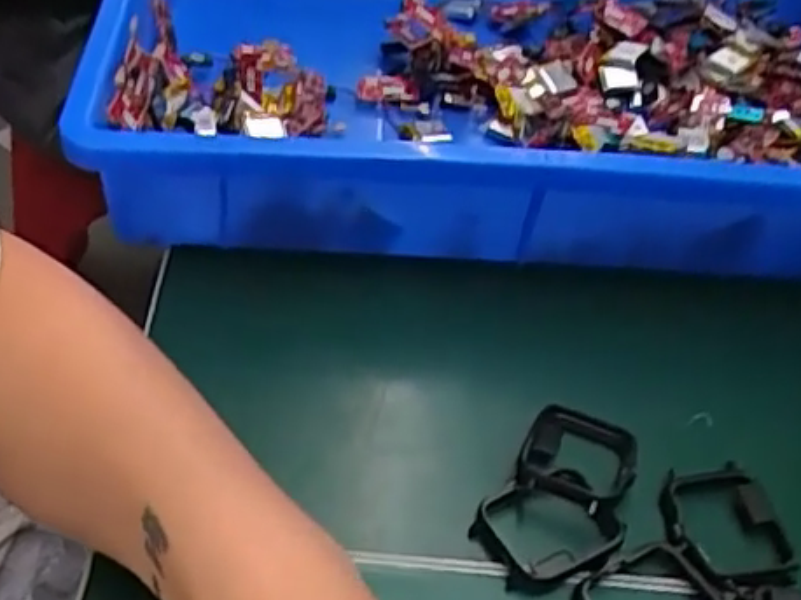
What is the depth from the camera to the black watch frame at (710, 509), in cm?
33.5
